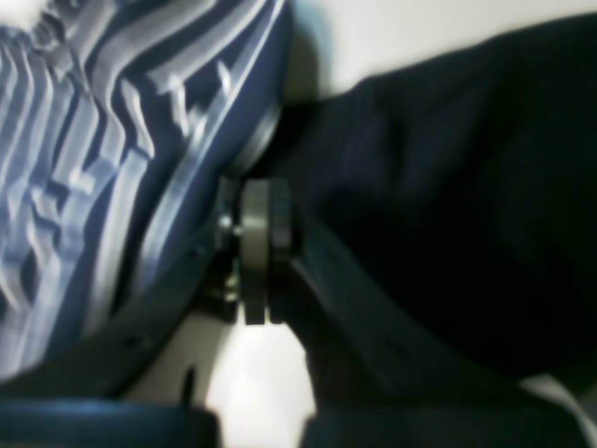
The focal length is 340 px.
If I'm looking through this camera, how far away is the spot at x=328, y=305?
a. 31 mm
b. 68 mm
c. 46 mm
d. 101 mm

b

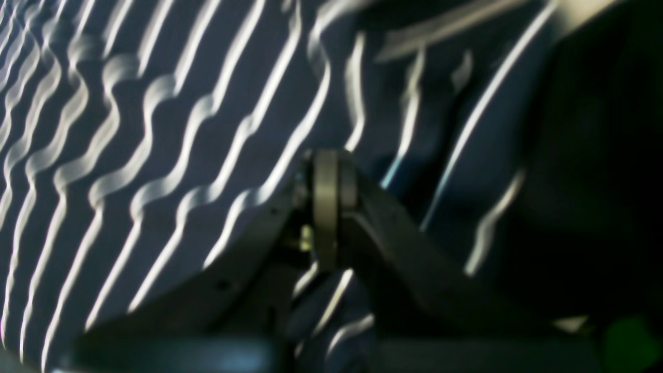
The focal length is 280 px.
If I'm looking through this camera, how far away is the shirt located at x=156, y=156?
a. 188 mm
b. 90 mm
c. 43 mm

a

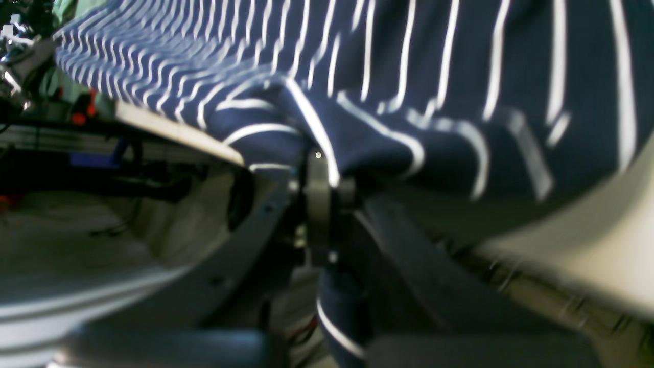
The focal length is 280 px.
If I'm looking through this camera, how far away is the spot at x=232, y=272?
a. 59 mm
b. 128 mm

a

